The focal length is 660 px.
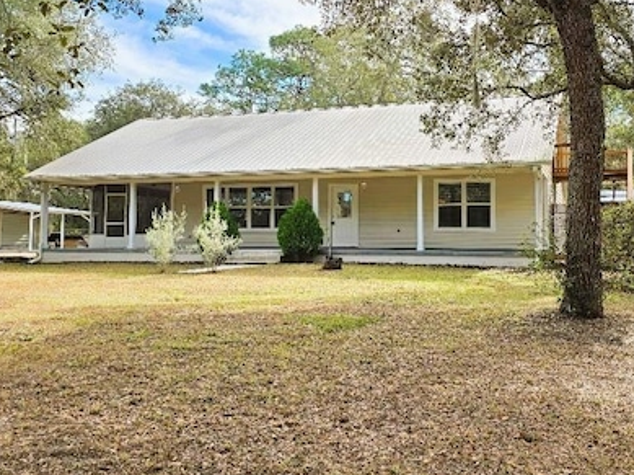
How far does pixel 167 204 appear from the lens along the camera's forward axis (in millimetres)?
20174

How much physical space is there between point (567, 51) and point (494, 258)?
860 centimetres

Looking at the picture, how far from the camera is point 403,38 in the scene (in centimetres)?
1015

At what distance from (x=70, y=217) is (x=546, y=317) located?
96.1 ft

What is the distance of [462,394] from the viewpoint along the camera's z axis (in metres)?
4.25

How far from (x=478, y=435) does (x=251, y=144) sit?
16.4 m

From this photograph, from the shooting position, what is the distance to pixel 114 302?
903 cm

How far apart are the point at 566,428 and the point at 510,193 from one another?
13.2m

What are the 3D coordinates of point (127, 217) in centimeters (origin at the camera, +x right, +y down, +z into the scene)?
(-559, -62, 1997)

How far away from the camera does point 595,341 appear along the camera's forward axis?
19.3ft

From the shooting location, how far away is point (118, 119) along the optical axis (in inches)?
1466

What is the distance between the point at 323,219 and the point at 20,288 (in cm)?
853

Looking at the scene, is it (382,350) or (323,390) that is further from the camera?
(382,350)

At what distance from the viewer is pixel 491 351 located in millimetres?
5471

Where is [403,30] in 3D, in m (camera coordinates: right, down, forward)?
(1.32, -3.17, 9.83)

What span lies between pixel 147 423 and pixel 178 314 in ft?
13.1

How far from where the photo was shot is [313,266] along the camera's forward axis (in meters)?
14.9

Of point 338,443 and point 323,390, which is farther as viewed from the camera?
point 323,390

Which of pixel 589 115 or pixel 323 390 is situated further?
pixel 589 115

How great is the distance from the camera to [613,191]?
796 inches

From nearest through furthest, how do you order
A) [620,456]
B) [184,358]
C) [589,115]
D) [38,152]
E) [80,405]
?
[620,456] < [80,405] < [184,358] < [589,115] < [38,152]

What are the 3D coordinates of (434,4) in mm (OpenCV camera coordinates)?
(1767, -3514, 9622)

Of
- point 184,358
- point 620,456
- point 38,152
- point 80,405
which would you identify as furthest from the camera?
point 38,152
